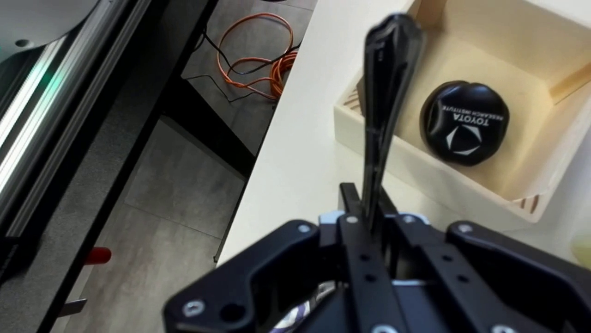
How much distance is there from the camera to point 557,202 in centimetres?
24.4

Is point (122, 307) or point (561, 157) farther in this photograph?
point (122, 307)

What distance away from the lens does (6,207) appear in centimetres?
27.6

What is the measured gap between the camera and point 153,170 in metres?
1.23

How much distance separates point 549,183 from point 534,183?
0.057 feet

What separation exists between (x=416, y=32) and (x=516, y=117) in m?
0.18

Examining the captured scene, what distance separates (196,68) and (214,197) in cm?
50.4

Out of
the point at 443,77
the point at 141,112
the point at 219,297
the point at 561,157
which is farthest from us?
the point at 141,112

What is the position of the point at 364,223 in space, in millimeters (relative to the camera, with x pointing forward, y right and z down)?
(127, 25, 21)

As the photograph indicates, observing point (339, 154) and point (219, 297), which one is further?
point (339, 154)

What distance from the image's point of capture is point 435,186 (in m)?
0.23

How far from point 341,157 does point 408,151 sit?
0.242ft

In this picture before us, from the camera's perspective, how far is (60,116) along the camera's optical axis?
0.955 feet

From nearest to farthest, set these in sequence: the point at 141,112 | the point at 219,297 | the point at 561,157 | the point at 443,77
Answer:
1. the point at 219,297
2. the point at 561,157
3. the point at 443,77
4. the point at 141,112

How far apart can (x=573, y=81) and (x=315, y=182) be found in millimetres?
195

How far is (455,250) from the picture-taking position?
102mm

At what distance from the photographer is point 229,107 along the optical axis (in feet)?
4.08

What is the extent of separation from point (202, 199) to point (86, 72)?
920mm

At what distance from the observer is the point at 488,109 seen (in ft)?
0.69

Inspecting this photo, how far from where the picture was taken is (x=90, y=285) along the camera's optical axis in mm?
1164

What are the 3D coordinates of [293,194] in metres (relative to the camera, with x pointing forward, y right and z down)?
(0.268, -0.003, 0.021)

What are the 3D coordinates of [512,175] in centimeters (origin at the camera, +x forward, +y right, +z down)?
(24.8, 15.7, 0.5)
